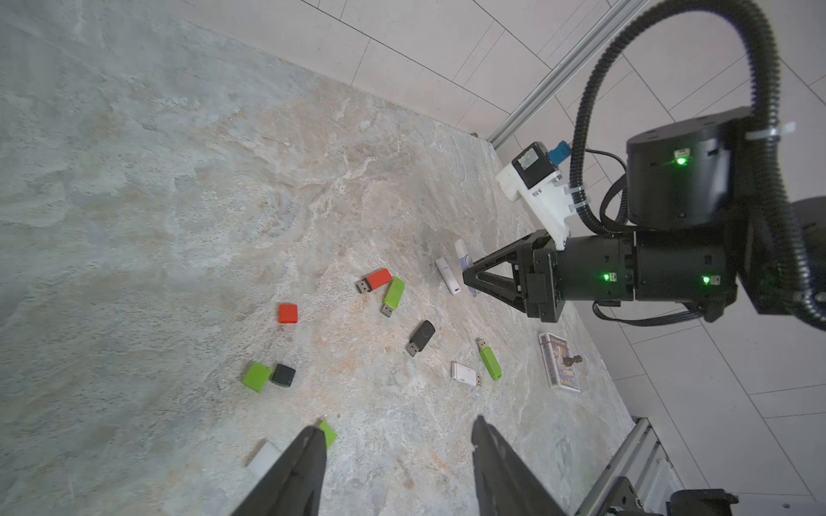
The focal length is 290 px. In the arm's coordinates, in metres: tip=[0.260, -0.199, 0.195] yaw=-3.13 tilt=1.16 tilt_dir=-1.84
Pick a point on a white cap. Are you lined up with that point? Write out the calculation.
White cap: pixel (263, 458)
Going straight down, the gripper lands at: (269, 463)
Error right in the picture ~ -0.006 m
Error up in the picture ~ 0.003 m
Picture right, in the arm's axes = (cos(yaw), sin(yaw)) = (cos(-3.13), sin(-3.13)) = (-1.000, -0.012)
Picture up, in the arm's axes = (-sin(yaw), cos(yaw)) = (0.012, -1.000)
Move = error right * picture right + error up * picture up = -0.006 * (-1.000, -0.012) + 0.003 * (0.012, -1.000) = (0.006, -0.003) m
Target = tip + move = (0.260, -0.199) + (0.006, -0.003) = (0.266, -0.202) m
Distance to move = sqrt(0.006**2 + (-0.003)**2) = 0.007 m
Lined up (within 0.02 m)? 0.007 < 0.02, so yes
